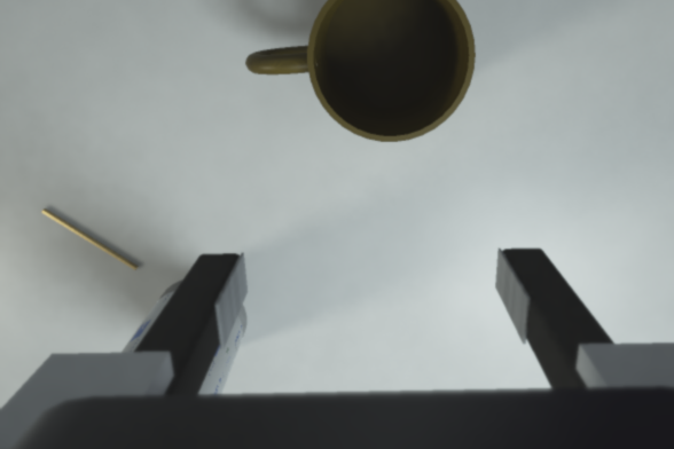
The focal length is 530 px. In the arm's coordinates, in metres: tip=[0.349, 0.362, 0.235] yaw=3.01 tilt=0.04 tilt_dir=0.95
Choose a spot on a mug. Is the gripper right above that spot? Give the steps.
Mug: at (384, 55)
Spot straight below the gripper: (372, 128)
Error right in the image ≈ 0.008 m
Error up in the image ≈ 0.045 m
Image right, in the arm's axes = (cos(yaw), sin(yaw)) = (cos(3.01), sin(3.01)) = (-0.991, 0.131)
Image up, in the arm's axes = (-sin(yaw), cos(yaw)) = (-0.131, -0.991)
Move = error right × image right + error up × image up = 0.008 × (-0.991, 0.131) + 0.045 × (-0.131, -0.991) = (-0.014, -0.044) m
Target = tip + move = (0.349, 0.362) + (-0.014, -0.044) = (0.335, 0.318) m
Length of the move = √((-0.014)² + (-0.044)²) = 0.046 m
Lined up (within 0.02 m)? 0.046 ≥ 0.02, so no
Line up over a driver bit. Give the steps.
Driver bit: at (89, 238)
Spot straight below the gripper: (372, 128)
Error right in the image ≈ -0.196 m
Error up in the image ≈ -0.075 m
Image right, in the arm's axes = (cos(yaw), sin(yaw)) = (cos(3.01), sin(3.01)) = (-0.991, 0.131)
Image up, in the arm's axes = (-sin(yaw), cos(yaw)) = (-0.131, -0.991)
Move = error right × image right + error up × image up = -0.196 × (-0.991, 0.131) + (-0.075) × (-0.131, -0.991) = (0.204, 0.049) m
Target = tip + move = (0.349, 0.362) + (0.204, 0.049) = (0.553, 0.411) m
Length of the move = √(0.204² + 0.049²) = 0.210 m
Already lined up (within 0.02 m)? 0.210 ≥ 0.02, so no
